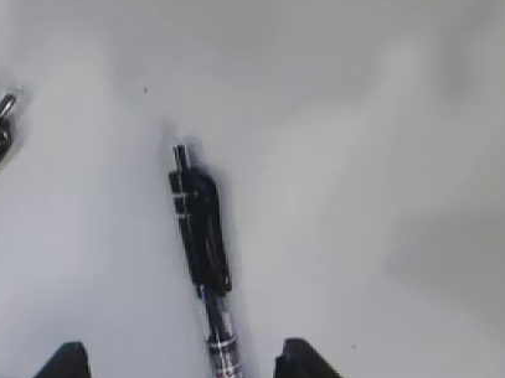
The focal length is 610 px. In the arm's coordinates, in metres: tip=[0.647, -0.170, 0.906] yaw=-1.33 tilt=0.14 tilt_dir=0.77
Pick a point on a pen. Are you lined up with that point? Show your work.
Pen: pixel (195, 191)
Spot straight below the gripper: (192, 218)
Offset right in the image ≈ 0.000 m
Offset up in the image ≈ 0.010 m
Image right, in the arm's axes = (cos(yaw), sin(yaw)) = (cos(-1.33), sin(-1.33)) = (0.238, -0.971)
Image up, in the arm's axes = (-sin(yaw), cos(yaw)) = (0.971, 0.238)
Move = offset right × image right + offset up × image up = 0.000 × (0.238, -0.971) + 0.010 × (0.971, 0.238) = (0.010, 0.002) m
Target = tip + move = (0.647, -0.170) + (0.010, 0.002) = (0.657, -0.168) m
Distance to move = √(0.010² + 0.002²) = 0.010 m
Lined up (within 0.02 m)? 0.010 < 0.02, so yes
